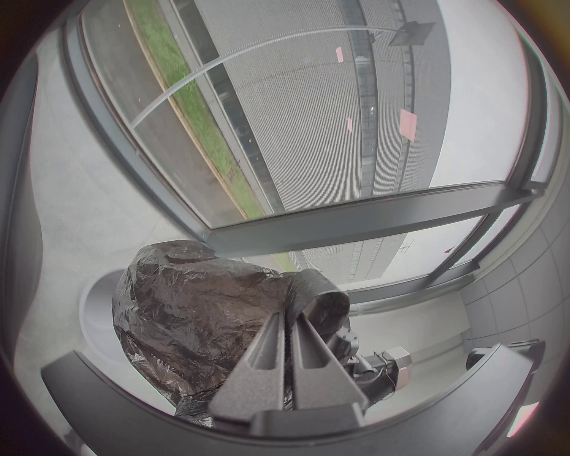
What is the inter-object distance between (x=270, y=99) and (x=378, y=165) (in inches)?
17.20

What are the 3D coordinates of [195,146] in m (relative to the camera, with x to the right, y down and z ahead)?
(-0.304, -0.280, 0.440)

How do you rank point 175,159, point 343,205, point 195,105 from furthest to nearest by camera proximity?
point 343,205
point 175,159
point 195,105

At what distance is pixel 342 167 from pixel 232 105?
0.406 meters

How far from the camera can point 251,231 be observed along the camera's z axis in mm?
691

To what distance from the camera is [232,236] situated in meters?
0.707

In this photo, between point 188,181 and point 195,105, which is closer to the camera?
point 195,105

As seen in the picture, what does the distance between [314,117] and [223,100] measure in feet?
0.871

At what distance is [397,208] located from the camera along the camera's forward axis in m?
0.557

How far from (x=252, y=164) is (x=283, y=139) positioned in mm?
141

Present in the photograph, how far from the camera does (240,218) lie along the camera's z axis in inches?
28.10

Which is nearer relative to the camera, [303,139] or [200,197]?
[303,139]

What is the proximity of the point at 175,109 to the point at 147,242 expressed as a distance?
484mm

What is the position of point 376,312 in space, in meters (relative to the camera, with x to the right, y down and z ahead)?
(1.353, 1.241, 1.882)

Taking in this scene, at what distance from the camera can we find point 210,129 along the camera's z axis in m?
0.401

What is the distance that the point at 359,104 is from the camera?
340mm

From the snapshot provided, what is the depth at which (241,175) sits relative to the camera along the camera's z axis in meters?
0.535

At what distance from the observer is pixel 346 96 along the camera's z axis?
0.325 m

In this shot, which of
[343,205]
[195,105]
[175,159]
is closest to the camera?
[195,105]

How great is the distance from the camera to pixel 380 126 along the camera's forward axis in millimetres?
392

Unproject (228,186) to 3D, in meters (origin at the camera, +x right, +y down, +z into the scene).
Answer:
(-0.222, -0.166, 0.572)

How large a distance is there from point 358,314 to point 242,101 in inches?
100.42

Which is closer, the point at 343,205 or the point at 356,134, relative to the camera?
the point at 356,134
